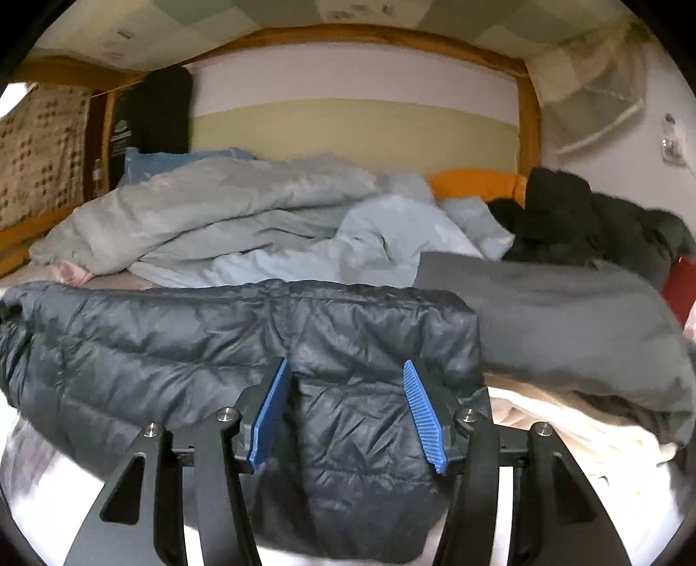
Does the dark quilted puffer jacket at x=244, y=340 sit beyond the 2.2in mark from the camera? Yes
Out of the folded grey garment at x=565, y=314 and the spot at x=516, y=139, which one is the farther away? spot at x=516, y=139
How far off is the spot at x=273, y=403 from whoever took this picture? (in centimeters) 8.6
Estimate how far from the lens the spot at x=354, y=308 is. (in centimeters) 12.9
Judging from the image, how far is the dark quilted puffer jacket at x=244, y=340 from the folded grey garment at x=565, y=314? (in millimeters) 233
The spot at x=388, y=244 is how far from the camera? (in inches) 23.2
